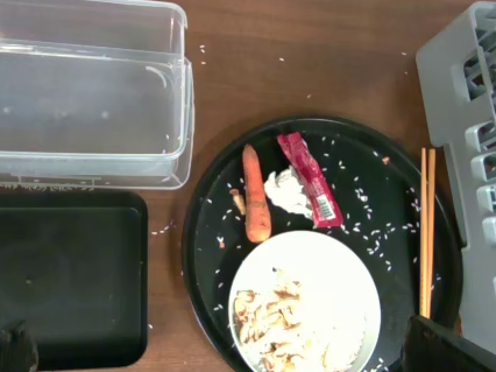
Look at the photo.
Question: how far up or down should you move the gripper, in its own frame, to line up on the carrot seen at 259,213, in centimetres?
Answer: Move 13.9 centimetres down.

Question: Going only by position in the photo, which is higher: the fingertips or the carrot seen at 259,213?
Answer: The carrot seen at 259,213 is higher in the photo.

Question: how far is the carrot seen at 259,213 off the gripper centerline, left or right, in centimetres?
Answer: Estimate: 4.4 centimetres to the right.

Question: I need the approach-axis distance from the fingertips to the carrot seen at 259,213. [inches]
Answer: Estimated 13.1 inches.

